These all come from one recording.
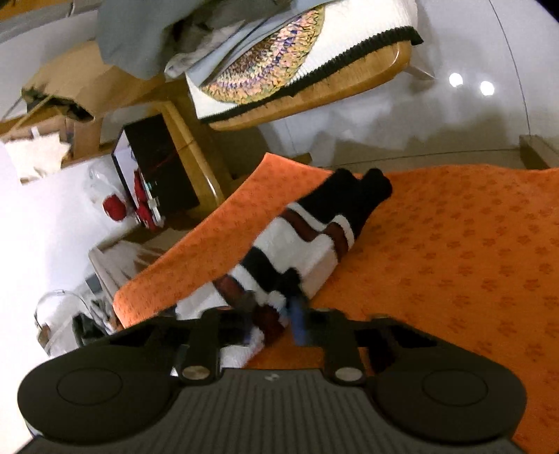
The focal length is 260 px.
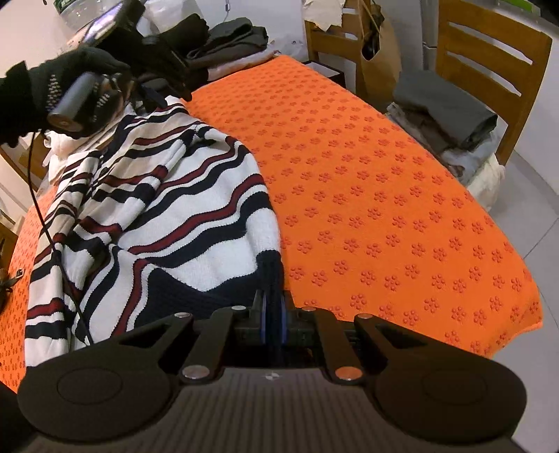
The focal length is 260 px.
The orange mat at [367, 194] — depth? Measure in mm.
212 mm
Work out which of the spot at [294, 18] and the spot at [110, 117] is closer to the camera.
the spot at [110, 117]
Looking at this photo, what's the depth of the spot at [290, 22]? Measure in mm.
929 mm
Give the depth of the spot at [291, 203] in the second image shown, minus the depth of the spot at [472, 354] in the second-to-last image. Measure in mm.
176 mm
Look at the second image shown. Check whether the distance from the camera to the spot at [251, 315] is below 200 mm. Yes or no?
yes
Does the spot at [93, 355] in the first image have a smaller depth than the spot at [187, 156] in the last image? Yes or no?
yes
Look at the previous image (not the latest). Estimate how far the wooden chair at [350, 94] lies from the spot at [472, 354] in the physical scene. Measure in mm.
336 mm
